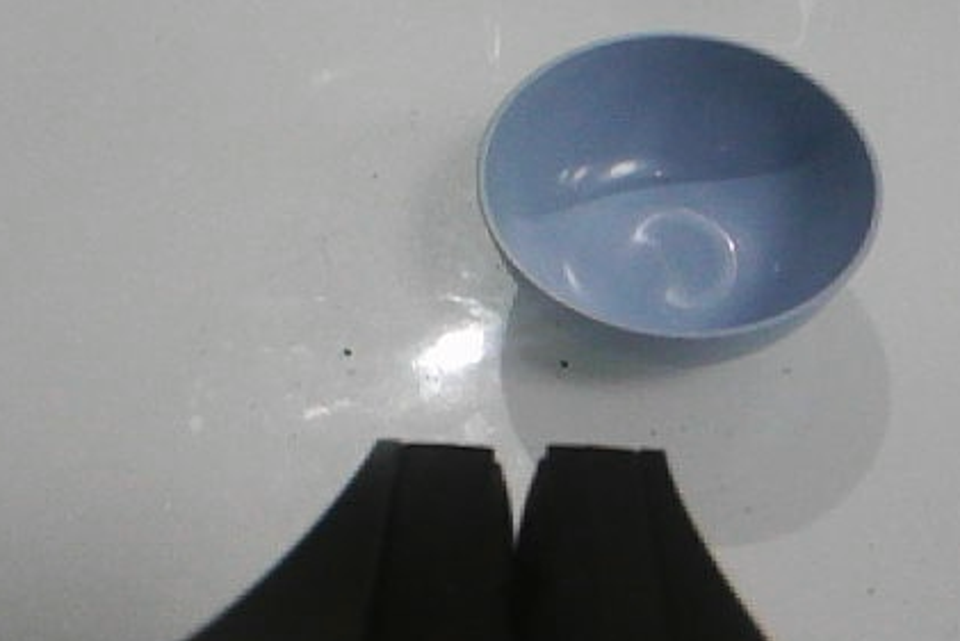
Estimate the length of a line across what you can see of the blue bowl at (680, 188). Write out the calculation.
Physical span ≈ 13.2 cm
Edges: (479, 177), (875, 194)
Apparent span = √((875 - 479)² + (194 - 177)²) = 396 px
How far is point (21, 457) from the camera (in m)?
0.382
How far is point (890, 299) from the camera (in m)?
0.409
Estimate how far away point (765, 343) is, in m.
0.354
